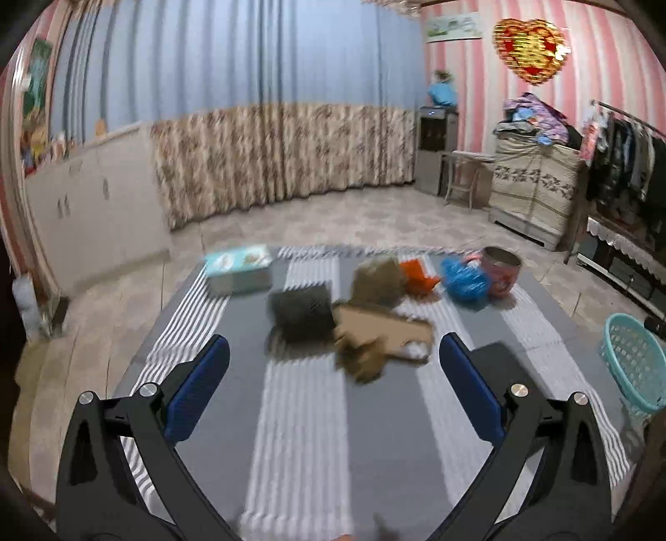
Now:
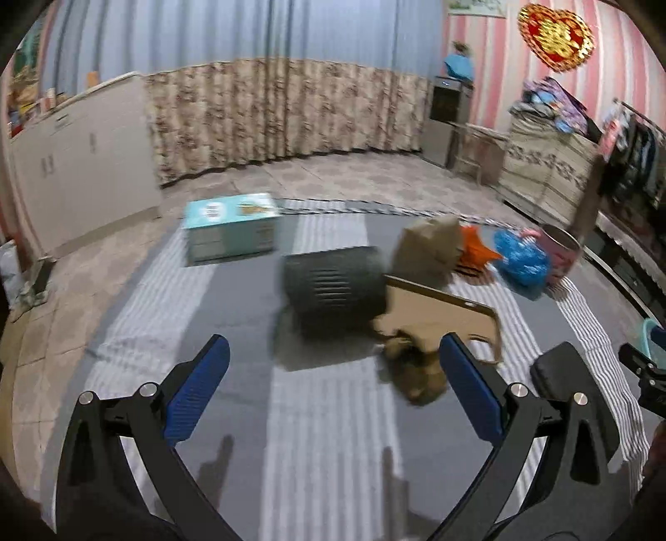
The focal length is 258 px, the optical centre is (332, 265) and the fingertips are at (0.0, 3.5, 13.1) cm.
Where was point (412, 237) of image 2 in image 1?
[362, 273]
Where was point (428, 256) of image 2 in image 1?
[377, 286]
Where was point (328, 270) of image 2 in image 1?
[299, 300]
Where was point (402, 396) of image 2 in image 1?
[351, 378]
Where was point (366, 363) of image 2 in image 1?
[326, 358]
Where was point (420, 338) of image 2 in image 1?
[354, 337]
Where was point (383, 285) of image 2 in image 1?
[334, 309]
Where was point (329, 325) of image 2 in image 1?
[301, 334]
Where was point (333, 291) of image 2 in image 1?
[303, 314]
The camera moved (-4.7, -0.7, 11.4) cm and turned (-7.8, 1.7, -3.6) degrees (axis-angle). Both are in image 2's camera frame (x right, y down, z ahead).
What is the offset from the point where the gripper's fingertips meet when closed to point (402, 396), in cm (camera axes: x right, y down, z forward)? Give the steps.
Same point in image 1: (351, 378)
Lens distortion: too large to triangulate
Estimated depth ≈ 16.7 cm
Right of the camera ≈ 5.2 cm
Down from the camera ≈ 9.7 cm
Offset = (right, down, depth) − fingertips = (5.2, 9.7, 16.7) − (0.0, 3.5, 13.1) = (5.2, 6.2, 3.6) cm
Between the fingers? no
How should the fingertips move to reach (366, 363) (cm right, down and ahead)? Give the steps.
Same point in image 1: (326, 358)
Lens distortion: small
With the camera's turn undone = (326, 358) rotated by (7.8, -1.7, 3.6) degrees = (314, 319)
Parallax in x = 314 − 366 = -52 px
Pixels from centre = 314 − 332 = -18 px
Depth = (focal length × move right − pixels from centre × move ahead) ÷ parallax = (258 × (-4.7) − (-18) × 11.4) ÷ (-52) = (-1212.6 − (-205.2)) ÷ (-52) = -1007.4 ÷ (-52) = 19.4 cm
Right of the camera ≈ 2.6 cm
Down from the camera ≈ 7.8 cm
Offset = (right, down, depth) − fingertips = (2.6, 7.8, 19.4) − (0.0, 3.5, 13.1) = (2.6, 4.3, 6.3) cm
Between the fingers? no
